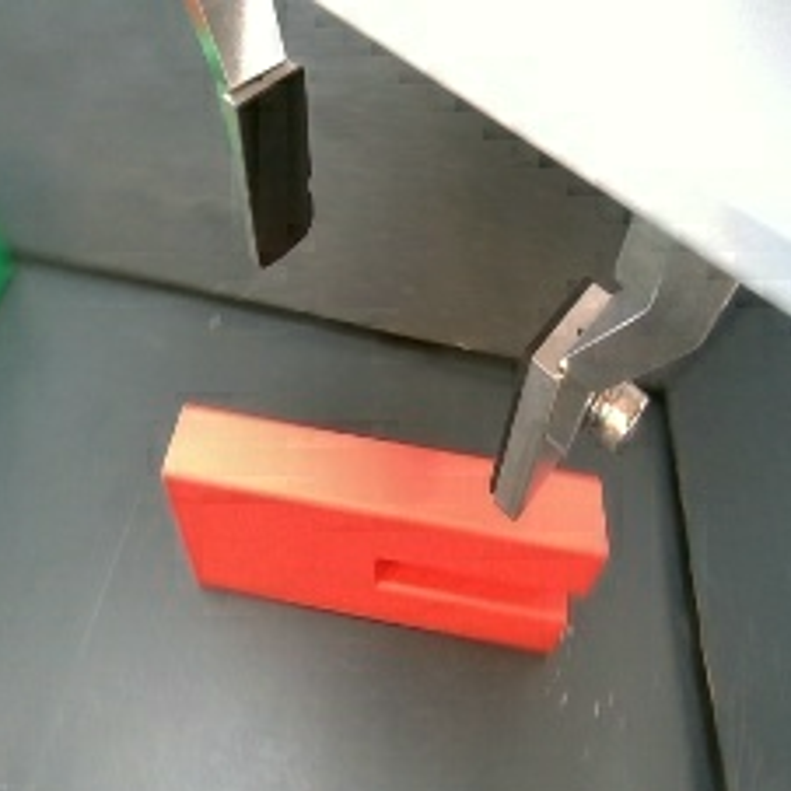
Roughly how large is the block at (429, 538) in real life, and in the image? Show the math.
Real span: about 14.8 cm
Endpoints: (170, 492), (597, 569)
Span in the image = sqrt((597 - 170)^2 + (569 - 492)^2) = 434 px
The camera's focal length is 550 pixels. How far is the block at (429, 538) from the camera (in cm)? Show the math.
Depth = focal length * real span / span in the image = 550 * 14.8 / 434 = 18.8 cm
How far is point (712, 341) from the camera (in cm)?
27.7
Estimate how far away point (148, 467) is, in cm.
26.3
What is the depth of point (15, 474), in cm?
25.8
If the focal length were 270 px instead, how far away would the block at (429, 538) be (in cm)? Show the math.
Depth = focal length * real span / span in the image = 270 * 14.8 / 434 = 9.2 cm
